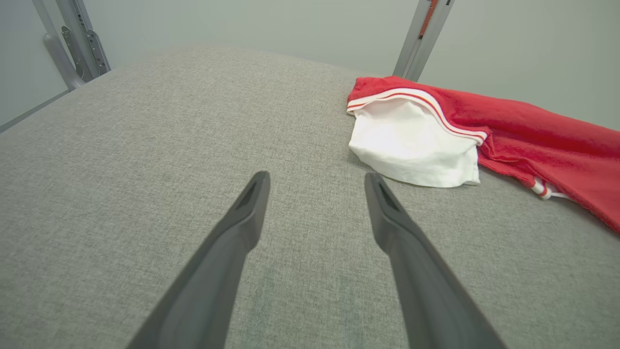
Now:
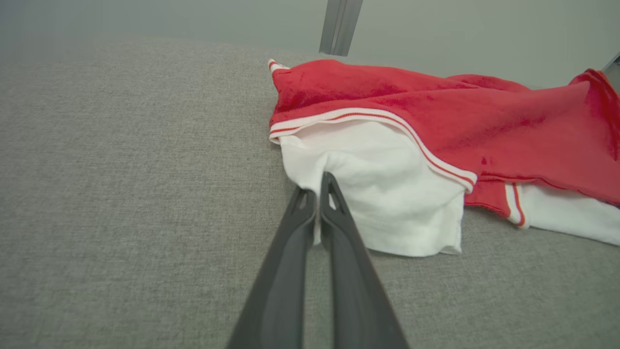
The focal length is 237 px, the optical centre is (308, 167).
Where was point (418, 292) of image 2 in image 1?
[458, 209]
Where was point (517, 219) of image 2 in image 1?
[540, 190]
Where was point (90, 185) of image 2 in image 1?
[267, 120]
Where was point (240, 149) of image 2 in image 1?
[347, 119]
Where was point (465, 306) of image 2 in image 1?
[490, 224]
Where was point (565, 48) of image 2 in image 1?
out of view
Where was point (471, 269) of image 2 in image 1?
[498, 208]
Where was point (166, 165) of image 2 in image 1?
[306, 119]
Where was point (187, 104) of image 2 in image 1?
[313, 92]
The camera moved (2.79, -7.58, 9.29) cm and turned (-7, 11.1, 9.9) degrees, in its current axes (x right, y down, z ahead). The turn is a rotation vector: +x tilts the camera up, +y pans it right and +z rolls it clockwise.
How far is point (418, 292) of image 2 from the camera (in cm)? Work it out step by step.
Same point in image 1: (458, 209)
Lens distortion: small
Corrected for the turn = (458, 209) rotated by (7, -11.1, -9.9) degrees = (401, 157)
Parallax in y = 157 - 292 = -135 px
Pixels from centre = 157 - 167 = -10 px
Depth = (focal length · move down - pixels from centre · move ahead) / parallax = (237 · (-7.58) - (-10) · 9.29) / (-135) = (-1796.46 - (-92.9)) / (-135) = -1703.56 / (-135) = 12.6 cm
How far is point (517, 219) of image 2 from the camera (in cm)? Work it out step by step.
Same point in image 1: (540, 190)
Lens distortion: too large to triangulate
Estimated depth ≈ 15.5 cm
